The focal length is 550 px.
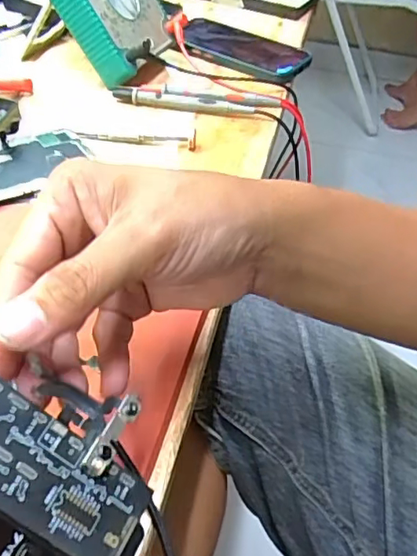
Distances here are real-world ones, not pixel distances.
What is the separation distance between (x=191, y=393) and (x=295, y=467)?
0.142 m

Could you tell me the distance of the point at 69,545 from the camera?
0.584 ft

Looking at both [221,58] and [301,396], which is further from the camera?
[221,58]

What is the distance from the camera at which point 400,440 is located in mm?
392

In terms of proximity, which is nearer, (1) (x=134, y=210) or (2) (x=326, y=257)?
(1) (x=134, y=210)

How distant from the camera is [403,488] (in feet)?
1.253

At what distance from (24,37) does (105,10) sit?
18.0 cm

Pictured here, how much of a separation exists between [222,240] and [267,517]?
0.282m

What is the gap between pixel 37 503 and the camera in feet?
0.585

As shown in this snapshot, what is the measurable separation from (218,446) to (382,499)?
0.384 feet

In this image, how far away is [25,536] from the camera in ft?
0.562

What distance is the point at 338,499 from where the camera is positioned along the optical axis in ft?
1.255

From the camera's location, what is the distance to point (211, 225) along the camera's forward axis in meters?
0.210

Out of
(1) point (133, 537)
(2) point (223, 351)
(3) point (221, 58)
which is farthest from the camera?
(3) point (221, 58)

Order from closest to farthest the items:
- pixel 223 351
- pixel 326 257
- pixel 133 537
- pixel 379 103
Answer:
pixel 133 537 → pixel 326 257 → pixel 223 351 → pixel 379 103

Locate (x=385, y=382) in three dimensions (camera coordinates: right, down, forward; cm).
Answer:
(13.1, 7.7, 41.1)

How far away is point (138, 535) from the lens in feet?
0.621

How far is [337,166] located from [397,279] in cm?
162.6

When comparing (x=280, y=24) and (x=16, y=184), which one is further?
(x=280, y=24)

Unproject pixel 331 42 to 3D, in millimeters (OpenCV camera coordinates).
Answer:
(532, -1032, 2470)

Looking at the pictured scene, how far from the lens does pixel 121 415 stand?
207mm

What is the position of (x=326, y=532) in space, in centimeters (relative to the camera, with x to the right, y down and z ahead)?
(8.3, 18.0, 38.6)

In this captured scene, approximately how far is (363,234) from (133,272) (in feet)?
0.397
